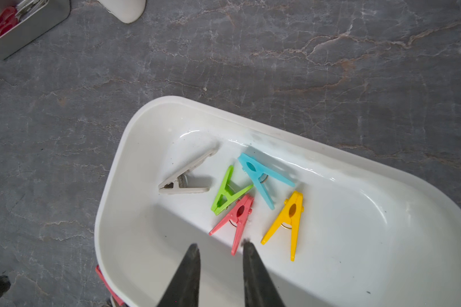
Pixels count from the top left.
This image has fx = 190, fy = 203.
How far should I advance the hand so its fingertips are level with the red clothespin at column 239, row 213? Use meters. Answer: Something like 0.080 m.
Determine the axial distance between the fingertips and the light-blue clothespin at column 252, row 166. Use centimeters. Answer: Around 9.7 cm forward.
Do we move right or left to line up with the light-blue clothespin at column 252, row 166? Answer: It's right for the light-blue clothespin at column 252, row 166.
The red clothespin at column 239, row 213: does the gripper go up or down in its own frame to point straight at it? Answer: It's down in the gripper's frame.
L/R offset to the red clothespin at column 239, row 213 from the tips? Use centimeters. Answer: Around 2.1 cm to the right.
